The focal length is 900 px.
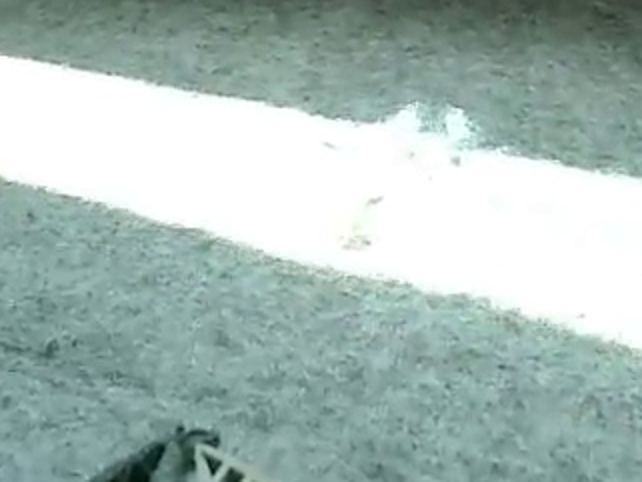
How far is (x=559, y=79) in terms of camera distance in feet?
1.11

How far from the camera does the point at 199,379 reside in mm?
235

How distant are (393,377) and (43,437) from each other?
9.2 cm

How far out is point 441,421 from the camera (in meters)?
0.23

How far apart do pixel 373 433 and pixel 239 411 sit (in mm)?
34

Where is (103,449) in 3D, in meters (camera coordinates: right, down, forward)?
(-0.054, 0.052, 0.218)

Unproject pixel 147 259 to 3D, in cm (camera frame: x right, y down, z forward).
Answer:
(-5.2, 0.5, 26.4)

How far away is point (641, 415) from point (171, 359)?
12.2cm

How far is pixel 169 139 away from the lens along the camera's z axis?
304mm

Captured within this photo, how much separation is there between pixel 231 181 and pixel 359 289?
0.198 feet

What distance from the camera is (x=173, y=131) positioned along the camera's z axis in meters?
0.31

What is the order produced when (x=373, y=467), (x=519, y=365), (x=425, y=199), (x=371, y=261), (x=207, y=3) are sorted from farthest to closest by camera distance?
(x=207, y=3)
(x=425, y=199)
(x=371, y=261)
(x=519, y=365)
(x=373, y=467)

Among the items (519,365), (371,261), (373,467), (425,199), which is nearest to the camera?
(373,467)

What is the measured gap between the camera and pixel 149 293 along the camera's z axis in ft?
0.84

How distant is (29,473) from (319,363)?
3.16 inches

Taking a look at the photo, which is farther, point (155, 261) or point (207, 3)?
point (207, 3)

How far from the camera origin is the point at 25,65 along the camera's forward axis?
13.02 inches

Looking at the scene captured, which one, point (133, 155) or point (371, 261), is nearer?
point (371, 261)

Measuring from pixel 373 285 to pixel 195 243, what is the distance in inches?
2.16

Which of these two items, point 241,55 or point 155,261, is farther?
point 241,55

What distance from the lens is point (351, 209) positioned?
0.28m

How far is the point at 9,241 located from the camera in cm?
26.7

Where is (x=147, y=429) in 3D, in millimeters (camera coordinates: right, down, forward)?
(-44, 48, 223)
